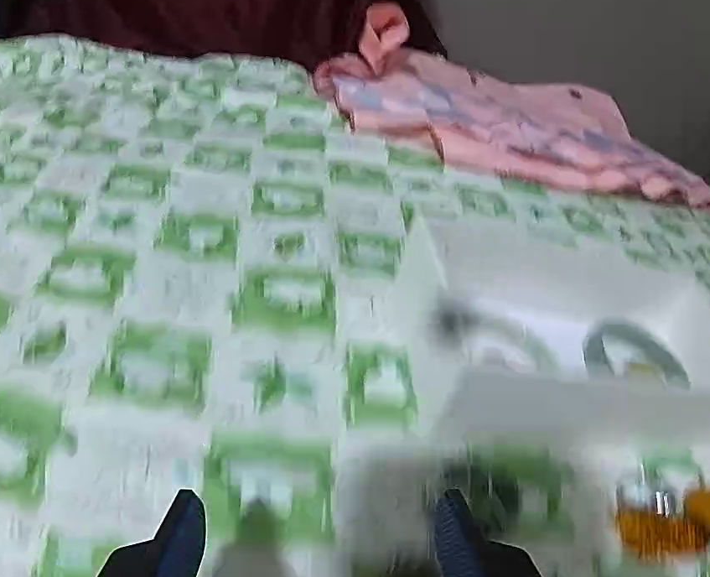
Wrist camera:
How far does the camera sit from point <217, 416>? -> 171 mm
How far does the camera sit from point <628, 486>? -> 187 mm
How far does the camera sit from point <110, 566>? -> 74 mm
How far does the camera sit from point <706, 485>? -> 197 mm
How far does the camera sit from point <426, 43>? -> 716 mm
